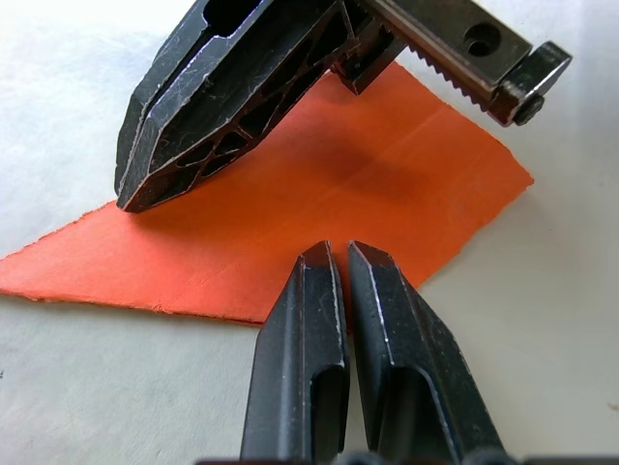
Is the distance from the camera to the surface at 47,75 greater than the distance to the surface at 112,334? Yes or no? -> yes
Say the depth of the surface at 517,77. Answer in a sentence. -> The camera sees the surface at 517,77 at a depth of 3.0 inches.
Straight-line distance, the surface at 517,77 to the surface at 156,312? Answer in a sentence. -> The real-world distance between the surface at 517,77 and the surface at 156,312 is approximately 3.8 inches.
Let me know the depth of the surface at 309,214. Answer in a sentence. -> From where the picture was taken, the surface at 309,214 is about 4.3 inches away.
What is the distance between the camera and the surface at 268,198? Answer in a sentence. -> The surface at 268,198 appears at a camera distance of 4.4 inches.
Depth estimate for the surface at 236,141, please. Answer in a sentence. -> In this image, the depth of the surface at 236,141 is roughly 3.8 inches.
